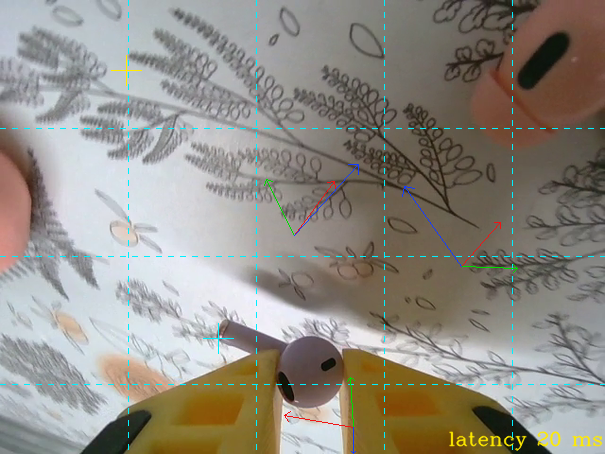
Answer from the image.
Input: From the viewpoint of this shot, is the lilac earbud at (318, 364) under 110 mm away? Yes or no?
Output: Yes
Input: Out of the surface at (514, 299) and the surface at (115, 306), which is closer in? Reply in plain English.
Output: Depth-wise, of the surface at (514, 299) and the surface at (115, 306), the nearer is the surface at (514, 299).
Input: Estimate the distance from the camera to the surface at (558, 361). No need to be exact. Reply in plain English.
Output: The range from the camera to the surface at (558, 361) is 90 mm.
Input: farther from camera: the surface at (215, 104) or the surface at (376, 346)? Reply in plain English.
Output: Ranking the surface at (215, 104) and the surface at (376, 346) by depth, the farther comes out as the surface at (376, 346).
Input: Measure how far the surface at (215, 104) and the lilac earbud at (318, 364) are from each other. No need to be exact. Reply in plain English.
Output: The straight-line distance between the surface at (215, 104) and the lilac earbud at (318, 364) is 60 mm.
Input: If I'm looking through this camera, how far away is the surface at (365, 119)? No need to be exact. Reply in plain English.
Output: From the lens, the surface at (365, 119) is about 67 mm away.
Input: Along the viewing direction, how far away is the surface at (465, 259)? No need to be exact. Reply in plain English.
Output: The camera sees the surface at (465, 259) at a depth of 80 mm.
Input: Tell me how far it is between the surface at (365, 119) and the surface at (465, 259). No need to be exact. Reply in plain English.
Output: The surface at (365, 119) and the surface at (465, 259) sit about 38 mm from each other.
